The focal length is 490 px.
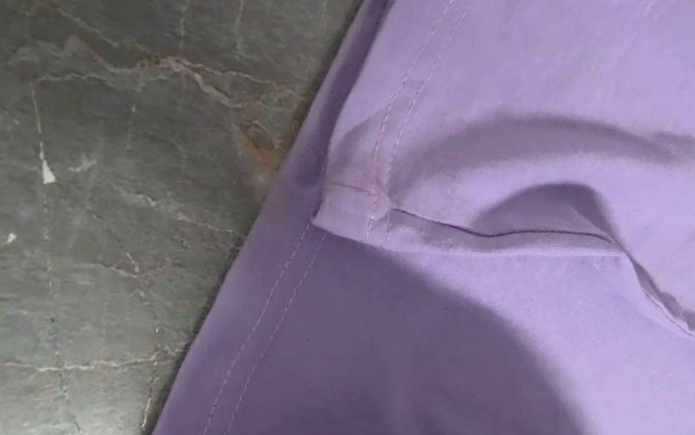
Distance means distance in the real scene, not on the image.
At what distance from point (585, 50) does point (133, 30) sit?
0.13 meters

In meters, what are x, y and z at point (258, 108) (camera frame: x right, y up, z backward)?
(-0.023, 0.026, -0.136)

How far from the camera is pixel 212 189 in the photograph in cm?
13.5

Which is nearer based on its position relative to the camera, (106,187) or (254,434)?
(106,187)

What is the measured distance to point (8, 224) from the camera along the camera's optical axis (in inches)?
4.72

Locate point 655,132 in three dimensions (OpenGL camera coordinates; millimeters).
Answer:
(114, 29, -178)

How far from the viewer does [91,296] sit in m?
0.13

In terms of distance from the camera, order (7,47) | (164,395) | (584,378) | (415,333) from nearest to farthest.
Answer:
(7,47) → (164,395) → (415,333) → (584,378)

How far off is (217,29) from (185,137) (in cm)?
2.6

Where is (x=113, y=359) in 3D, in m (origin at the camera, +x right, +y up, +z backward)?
(-0.063, -0.036, -0.131)

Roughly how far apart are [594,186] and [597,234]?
16mm

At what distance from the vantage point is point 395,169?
14.4cm

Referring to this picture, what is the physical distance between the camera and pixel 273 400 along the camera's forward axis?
0.15 metres

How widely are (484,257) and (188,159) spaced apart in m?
0.09

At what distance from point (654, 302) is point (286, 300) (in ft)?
0.48

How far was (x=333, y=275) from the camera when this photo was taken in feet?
0.48

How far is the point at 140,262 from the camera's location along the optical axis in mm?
131

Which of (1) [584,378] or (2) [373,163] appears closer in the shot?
(2) [373,163]

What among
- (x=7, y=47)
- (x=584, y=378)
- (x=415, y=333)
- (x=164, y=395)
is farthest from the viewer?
(x=584, y=378)

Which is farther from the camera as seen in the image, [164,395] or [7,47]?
[164,395]

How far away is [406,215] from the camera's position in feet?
0.47

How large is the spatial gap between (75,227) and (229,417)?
0.07 m

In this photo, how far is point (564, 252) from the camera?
15.5cm
